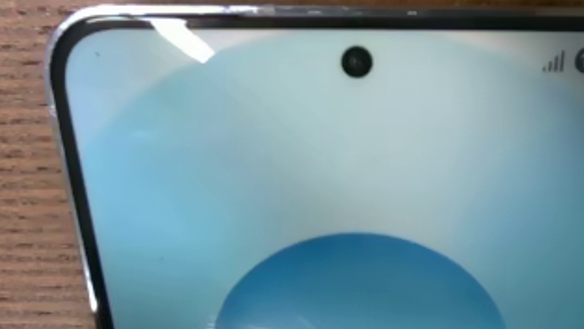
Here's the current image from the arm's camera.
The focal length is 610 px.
**Question:** Is the point at (499, 305) more distant from the camera than 10 cm?
**Answer:** No

**Question:** What's the depth of the point at (570, 235) in this frame?
**Answer:** 7.6 cm

**Question:** What's the range from the camera to the point at (575, 157)?
**Answer:** 7.3 cm

